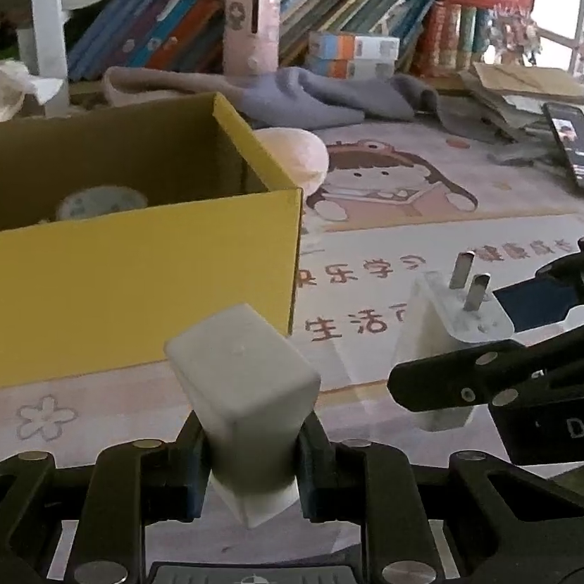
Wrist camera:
[INFO] the plain white block size along longest axis: 0.06 m
[INFO] deeper of the plain white block and the charger: the charger
[INFO] the plain white block measured width: 0.03 m
[INFO] camera depth of the open yellow cardboard box: 0.31 m
[INFO] camera range to the phone: 0.64 m
